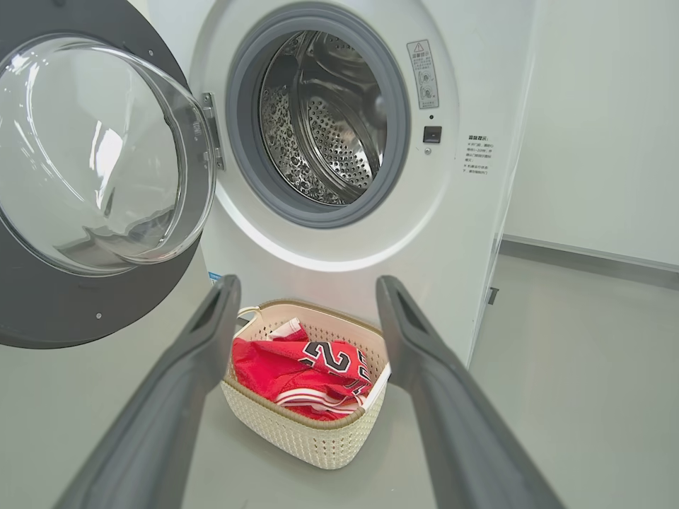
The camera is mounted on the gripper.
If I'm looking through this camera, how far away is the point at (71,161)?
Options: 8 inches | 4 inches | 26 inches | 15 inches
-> 15 inches
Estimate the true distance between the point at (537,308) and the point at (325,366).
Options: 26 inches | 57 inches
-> 26 inches
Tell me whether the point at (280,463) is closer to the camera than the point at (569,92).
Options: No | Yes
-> Yes
